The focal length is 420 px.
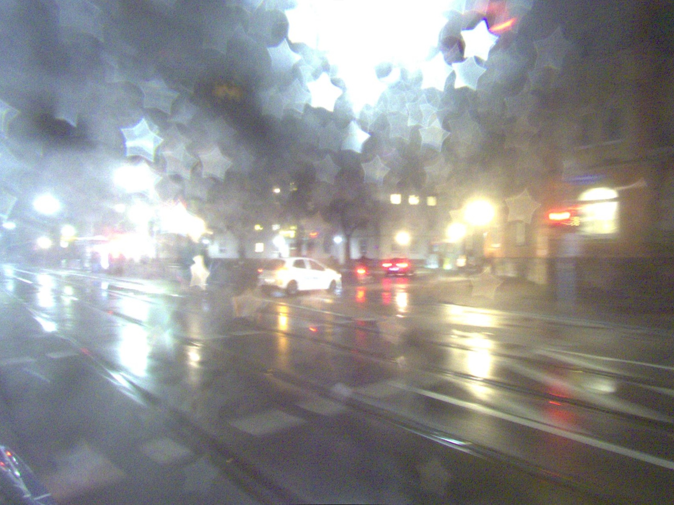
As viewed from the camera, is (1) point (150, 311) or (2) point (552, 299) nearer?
(1) point (150, 311)

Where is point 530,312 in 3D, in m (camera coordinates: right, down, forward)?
(5.49, 1.64, 11.86)

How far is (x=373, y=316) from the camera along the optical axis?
10.3 m

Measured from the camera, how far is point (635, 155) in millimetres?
17202

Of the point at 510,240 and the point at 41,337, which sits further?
the point at 510,240

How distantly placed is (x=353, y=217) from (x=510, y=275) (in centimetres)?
2993

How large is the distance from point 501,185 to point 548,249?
13619 mm

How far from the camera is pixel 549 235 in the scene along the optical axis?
19.5 metres

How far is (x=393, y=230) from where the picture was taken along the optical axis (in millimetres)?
53950

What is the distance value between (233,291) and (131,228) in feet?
183

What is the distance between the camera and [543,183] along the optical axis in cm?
2050

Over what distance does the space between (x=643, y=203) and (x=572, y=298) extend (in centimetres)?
676

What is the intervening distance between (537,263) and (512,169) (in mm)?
9701

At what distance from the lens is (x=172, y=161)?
73563 millimetres

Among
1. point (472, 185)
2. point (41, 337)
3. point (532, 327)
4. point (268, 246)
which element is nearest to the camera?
point (41, 337)

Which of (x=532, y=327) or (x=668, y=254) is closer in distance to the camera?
(x=532, y=327)

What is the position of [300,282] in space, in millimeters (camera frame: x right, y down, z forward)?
(-1400, 1117, 16319)

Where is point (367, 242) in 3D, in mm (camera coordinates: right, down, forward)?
(4118, -1299, 55456)

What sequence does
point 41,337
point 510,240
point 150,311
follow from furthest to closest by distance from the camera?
point 510,240
point 150,311
point 41,337

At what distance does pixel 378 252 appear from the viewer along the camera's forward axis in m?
54.1

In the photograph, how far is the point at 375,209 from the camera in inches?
2143

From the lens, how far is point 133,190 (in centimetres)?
6762

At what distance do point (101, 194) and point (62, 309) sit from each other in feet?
203
